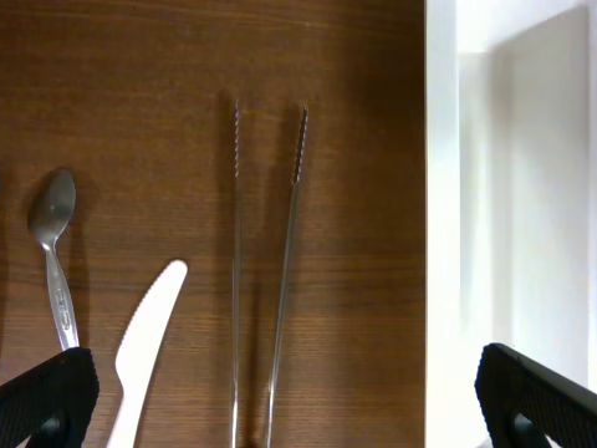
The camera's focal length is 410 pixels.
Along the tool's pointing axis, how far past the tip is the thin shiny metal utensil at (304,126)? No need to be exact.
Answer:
Roughly 18 cm ahead of the tips.
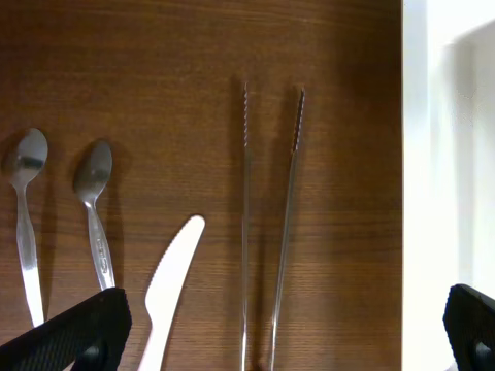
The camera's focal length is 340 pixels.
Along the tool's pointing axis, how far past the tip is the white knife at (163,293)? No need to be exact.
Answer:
Roughly 11 cm ahead of the tips.
